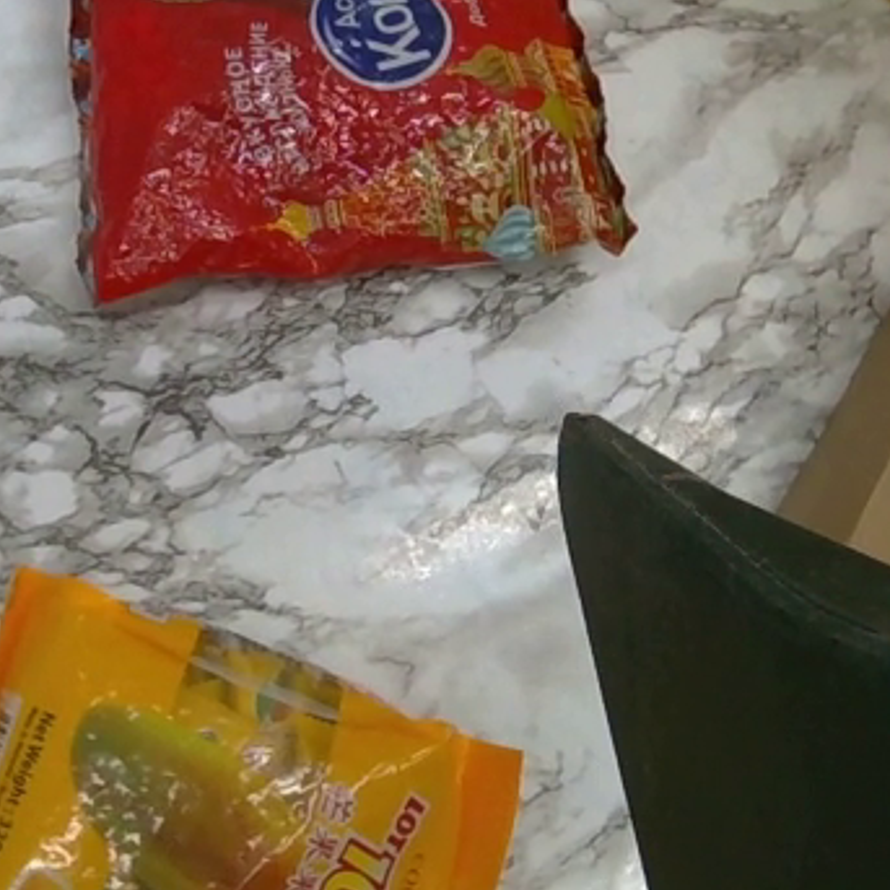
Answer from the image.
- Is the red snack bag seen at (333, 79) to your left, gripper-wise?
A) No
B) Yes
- A
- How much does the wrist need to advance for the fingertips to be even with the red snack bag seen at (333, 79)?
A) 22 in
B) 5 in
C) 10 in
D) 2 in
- C
